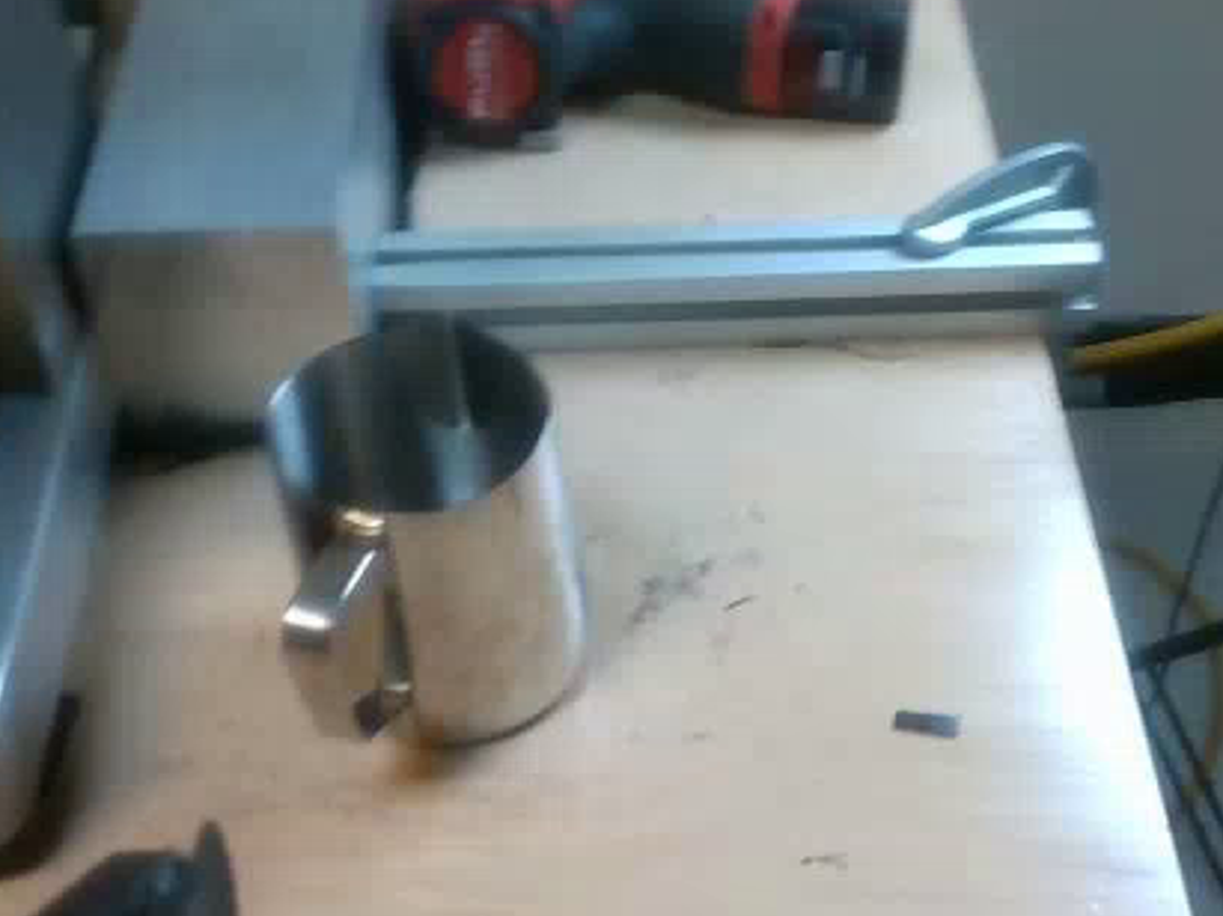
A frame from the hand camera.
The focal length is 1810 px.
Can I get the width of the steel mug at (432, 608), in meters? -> 0.070 m.
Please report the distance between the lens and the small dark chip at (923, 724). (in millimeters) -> 498 mm.
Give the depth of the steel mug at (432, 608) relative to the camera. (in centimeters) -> 45.7 cm.
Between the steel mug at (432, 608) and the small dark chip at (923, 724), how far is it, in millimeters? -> 139 mm.
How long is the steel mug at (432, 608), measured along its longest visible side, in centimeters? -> 11.2 cm.
